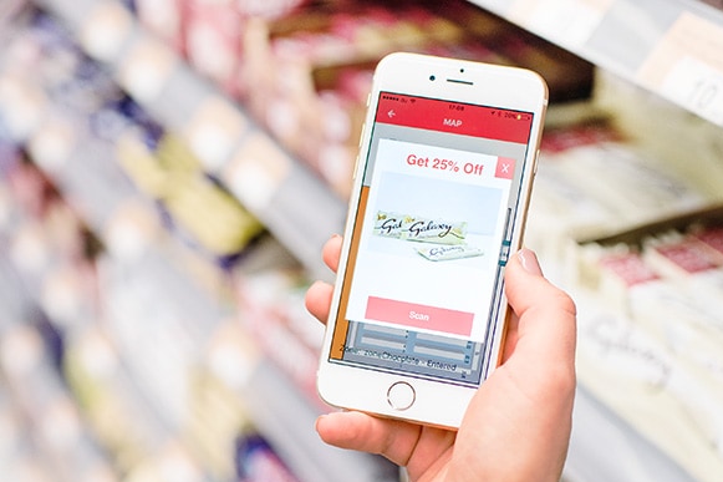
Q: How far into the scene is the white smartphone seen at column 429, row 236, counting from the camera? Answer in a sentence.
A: The range from the camera to the white smartphone seen at column 429, row 236 is 0.569 metres.
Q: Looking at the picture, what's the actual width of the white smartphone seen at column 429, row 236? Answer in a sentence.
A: To grasp the white smartphone seen at column 429, row 236, the gripper must open about 0.062 metres.
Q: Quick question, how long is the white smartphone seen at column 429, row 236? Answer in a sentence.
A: The real-world length of the white smartphone seen at column 429, row 236 comes to approximately 0.136 metres.
